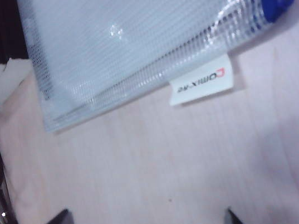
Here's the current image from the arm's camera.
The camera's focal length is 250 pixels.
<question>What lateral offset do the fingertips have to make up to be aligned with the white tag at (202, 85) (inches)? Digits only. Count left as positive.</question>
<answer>-1.0</answer>
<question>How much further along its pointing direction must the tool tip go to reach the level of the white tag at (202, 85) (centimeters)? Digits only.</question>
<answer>5.6</answer>
